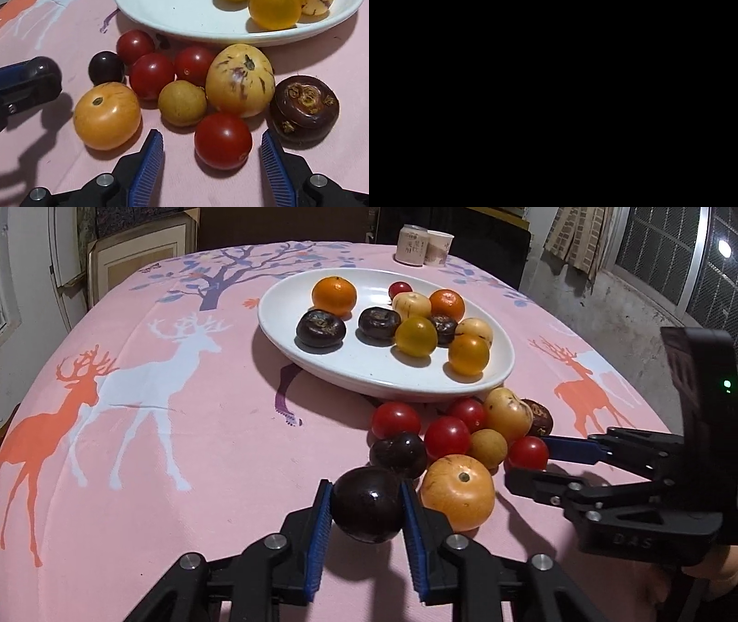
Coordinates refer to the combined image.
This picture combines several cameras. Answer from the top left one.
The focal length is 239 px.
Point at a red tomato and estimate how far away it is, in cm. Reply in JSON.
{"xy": [223, 140], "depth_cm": 11.2}
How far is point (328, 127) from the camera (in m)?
0.117
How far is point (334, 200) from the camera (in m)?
0.064
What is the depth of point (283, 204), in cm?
7.7
